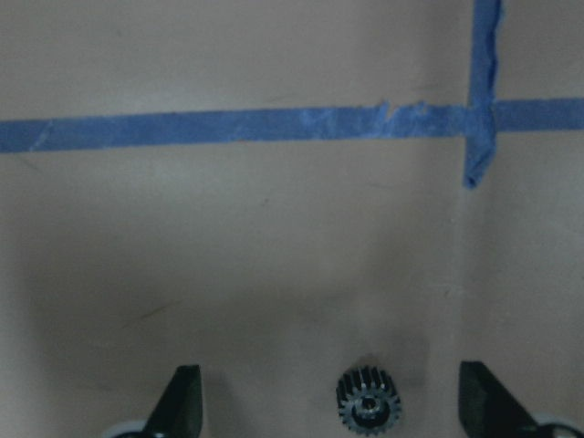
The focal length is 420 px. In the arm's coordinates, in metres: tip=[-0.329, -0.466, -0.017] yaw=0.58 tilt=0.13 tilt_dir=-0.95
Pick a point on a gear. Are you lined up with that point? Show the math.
Gear: at (368, 399)
Going straight down, the gripper lands at: (327, 371)
Error right in the picture ~ 0.014 m
Error up in the picture ~ -0.003 m
Picture right, in the arm's axes = (cos(yaw), sin(yaw)) = (cos(0.58), sin(0.58)) = (0.836, 0.548)
Picture up, in the arm's axes = (-sin(yaw), cos(yaw)) = (-0.548, 0.836)
Move = error right * picture right + error up * picture up = 0.014 * (0.836, 0.548) + (-0.003) * (-0.548, 0.836) = (0.013, 0.005) m
Goal = tip + move = (-0.329, -0.466) + (0.013, 0.005) = (-0.316, -0.461) m
Distance to move = sqrt(0.013**2 + 0.005**2) = 0.014 m
Lined up (within 0.02 m)? 0.014 < 0.02, so yes
